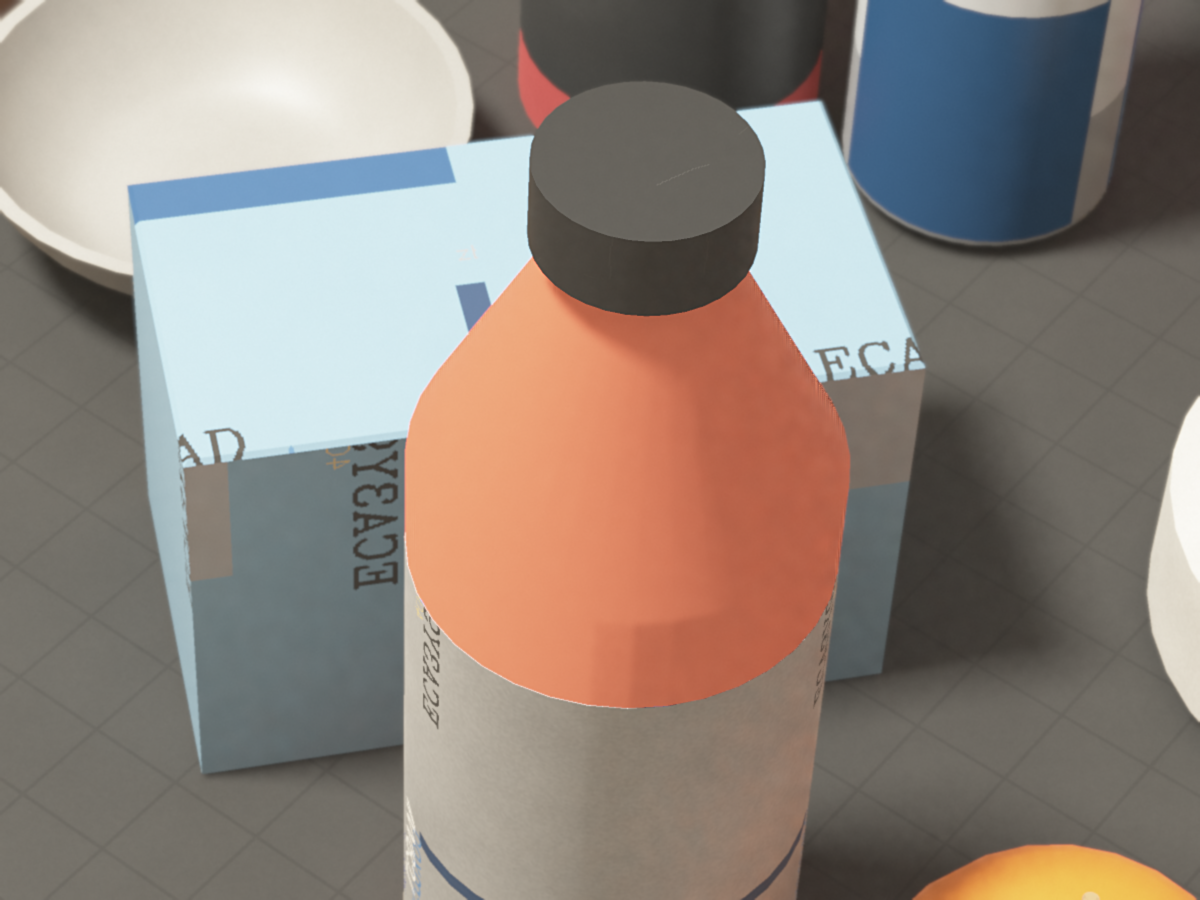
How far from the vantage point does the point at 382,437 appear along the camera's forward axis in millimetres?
579

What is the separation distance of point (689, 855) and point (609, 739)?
0.031 meters

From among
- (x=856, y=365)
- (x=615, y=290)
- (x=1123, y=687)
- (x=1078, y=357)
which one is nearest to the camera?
(x=615, y=290)

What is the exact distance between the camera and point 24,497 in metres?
0.671

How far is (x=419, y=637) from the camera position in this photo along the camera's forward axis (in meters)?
0.524

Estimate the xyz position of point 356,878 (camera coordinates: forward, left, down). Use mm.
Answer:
(616, 40, 70)

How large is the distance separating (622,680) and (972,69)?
22.3 centimetres

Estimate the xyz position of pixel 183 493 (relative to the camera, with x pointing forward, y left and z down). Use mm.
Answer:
(581, 65, 7)

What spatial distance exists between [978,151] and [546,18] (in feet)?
0.287

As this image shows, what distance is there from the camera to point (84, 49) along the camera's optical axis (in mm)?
731

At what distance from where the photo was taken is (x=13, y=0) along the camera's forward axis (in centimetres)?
125.4

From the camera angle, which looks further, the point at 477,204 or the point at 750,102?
the point at 750,102

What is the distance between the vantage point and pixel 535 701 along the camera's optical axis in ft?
1.668

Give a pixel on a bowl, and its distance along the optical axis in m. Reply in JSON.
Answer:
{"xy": [203, 103], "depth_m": 0.738}

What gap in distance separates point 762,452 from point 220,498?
0.120 m

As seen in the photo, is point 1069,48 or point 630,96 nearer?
point 630,96

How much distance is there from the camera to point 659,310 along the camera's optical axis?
473mm

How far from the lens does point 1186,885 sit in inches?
24.48
